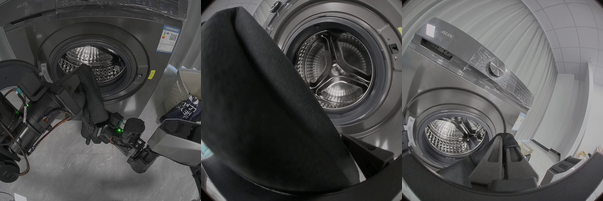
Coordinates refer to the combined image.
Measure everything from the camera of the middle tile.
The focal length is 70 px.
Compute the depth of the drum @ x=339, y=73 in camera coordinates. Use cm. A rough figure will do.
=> 37
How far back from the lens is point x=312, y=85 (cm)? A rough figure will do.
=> 54
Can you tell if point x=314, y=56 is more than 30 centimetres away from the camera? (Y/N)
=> Y
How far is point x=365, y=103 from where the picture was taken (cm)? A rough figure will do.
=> 14
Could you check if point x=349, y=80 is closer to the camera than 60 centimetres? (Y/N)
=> Y
